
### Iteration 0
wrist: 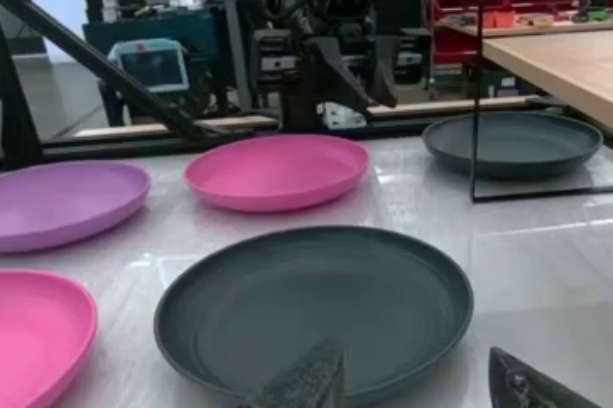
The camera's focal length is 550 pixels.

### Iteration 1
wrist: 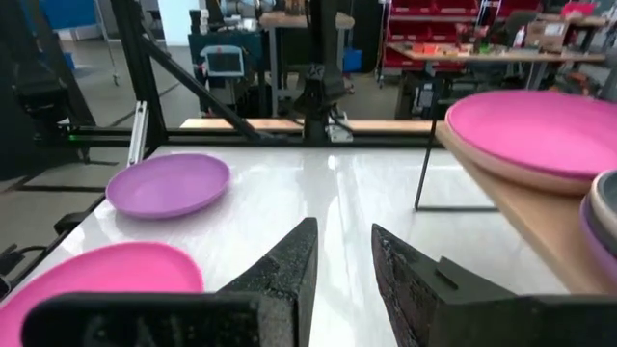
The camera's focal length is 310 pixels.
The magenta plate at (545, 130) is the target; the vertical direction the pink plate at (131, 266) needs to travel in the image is up.
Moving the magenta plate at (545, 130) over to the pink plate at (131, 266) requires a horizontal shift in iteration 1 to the left.
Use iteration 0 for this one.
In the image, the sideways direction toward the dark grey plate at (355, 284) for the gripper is left.
